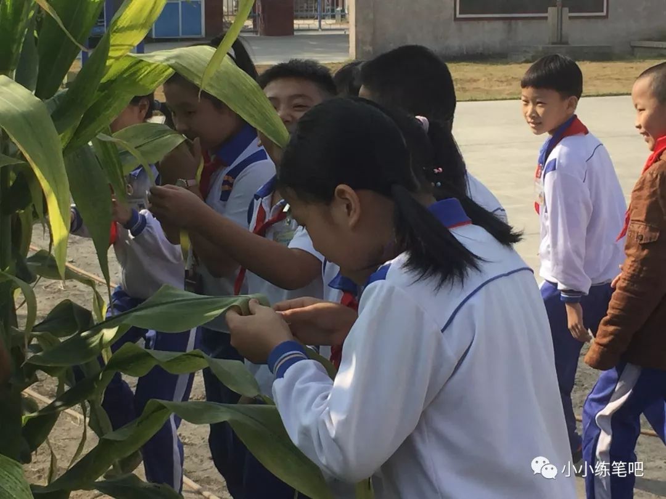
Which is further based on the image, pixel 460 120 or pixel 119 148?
pixel 460 120

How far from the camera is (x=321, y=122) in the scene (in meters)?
1.59

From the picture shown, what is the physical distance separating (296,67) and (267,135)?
1015 millimetres

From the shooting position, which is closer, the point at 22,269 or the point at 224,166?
the point at 22,269

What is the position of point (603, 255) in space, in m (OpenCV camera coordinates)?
(0.90, 0.02, 3.37)

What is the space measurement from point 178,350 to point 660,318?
1.33m

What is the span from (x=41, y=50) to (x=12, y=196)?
0.82 ft

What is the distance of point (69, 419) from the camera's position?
3.72 metres

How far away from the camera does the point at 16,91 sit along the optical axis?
1378mm

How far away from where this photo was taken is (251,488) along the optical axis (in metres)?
2.36

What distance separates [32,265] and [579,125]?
6.77ft

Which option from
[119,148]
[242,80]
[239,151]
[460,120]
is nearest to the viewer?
[242,80]

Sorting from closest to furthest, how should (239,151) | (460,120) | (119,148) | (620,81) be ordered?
(119,148)
(239,151)
(460,120)
(620,81)

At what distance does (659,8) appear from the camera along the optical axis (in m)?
22.2

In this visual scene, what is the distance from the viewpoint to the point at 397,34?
2086cm

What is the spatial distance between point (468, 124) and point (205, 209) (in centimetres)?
965

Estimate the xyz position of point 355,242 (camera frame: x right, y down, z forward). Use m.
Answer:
(0.04, -0.01, 1.57)

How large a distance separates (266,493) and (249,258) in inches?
22.0

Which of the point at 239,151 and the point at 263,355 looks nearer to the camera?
the point at 263,355

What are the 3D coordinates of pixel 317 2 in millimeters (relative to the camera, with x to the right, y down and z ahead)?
(-624, -9802, 40000)

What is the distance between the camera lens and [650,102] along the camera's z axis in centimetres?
292

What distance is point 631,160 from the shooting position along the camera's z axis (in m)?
9.04

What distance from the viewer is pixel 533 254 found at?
576 centimetres
